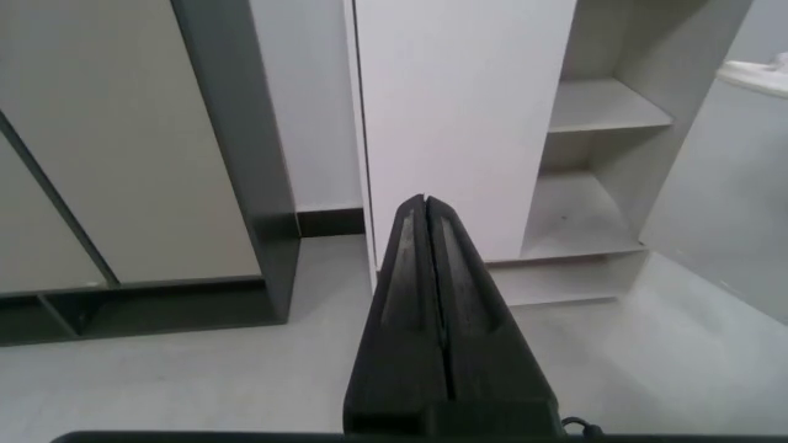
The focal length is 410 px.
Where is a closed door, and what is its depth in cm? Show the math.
Pixel: (462, 111)
Edges: (357, 143), (543, 143)
Size in pixels = 543 - 357 = 186 px
Physical size ~ 26.6 cm
Distance = focal length * physical size / size in pixels = 410 * 26.6 / 186 = 58.6 cm
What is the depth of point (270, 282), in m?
0.72
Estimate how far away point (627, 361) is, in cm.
72.6
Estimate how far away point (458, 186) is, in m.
0.62
